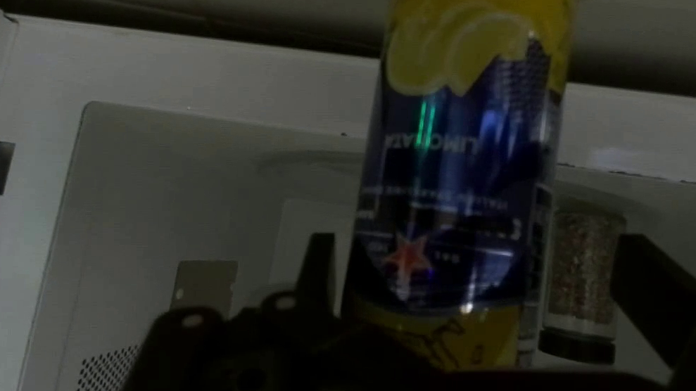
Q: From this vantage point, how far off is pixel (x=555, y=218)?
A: around 30.8 cm
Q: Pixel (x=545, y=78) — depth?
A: around 13.0 cm
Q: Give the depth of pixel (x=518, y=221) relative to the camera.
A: around 12.7 cm
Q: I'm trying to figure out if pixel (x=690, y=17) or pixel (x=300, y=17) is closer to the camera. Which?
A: pixel (x=690, y=17)
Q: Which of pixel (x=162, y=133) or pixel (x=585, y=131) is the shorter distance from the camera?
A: pixel (x=585, y=131)
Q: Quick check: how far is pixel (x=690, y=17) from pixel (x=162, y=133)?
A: around 24.5 cm
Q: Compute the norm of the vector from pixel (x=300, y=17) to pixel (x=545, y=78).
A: around 14.3 cm
